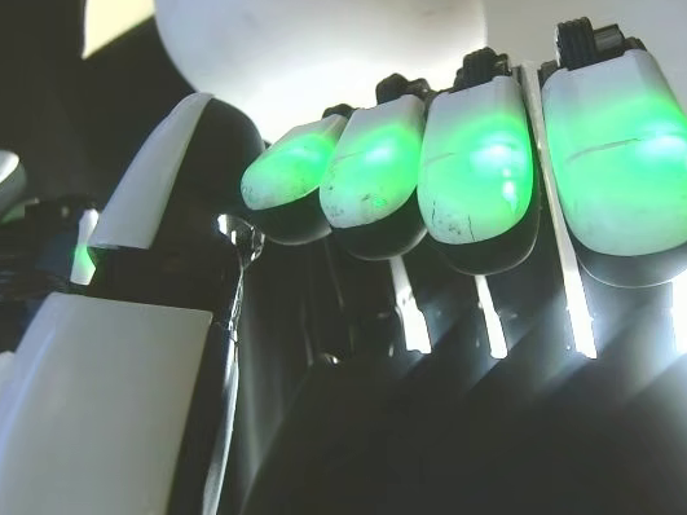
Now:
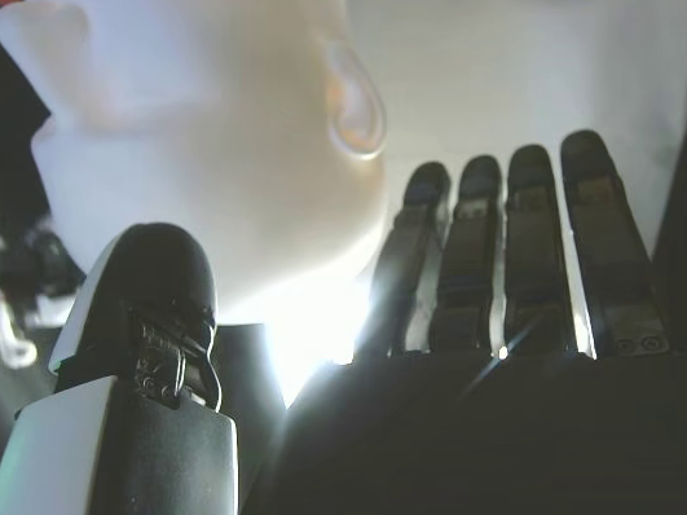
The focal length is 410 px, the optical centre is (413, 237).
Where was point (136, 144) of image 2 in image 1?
out of view
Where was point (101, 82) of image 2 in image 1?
out of view
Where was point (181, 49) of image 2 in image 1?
out of view
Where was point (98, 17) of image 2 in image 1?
out of view
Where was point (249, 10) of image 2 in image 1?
out of view
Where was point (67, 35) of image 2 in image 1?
out of view
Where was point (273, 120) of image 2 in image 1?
out of view
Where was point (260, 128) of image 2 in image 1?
out of view
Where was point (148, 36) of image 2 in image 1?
out of view
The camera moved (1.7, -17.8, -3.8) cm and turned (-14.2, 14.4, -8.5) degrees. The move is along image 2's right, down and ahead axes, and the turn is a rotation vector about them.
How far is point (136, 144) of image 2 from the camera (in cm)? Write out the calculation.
In image 1: out of view, so can't triangulate
Depth by eye ≈ 15.6 cm
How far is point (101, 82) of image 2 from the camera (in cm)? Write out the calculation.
In image 1: out of view, so can't triangulate
Depth by eye ≈ 15.0 cm
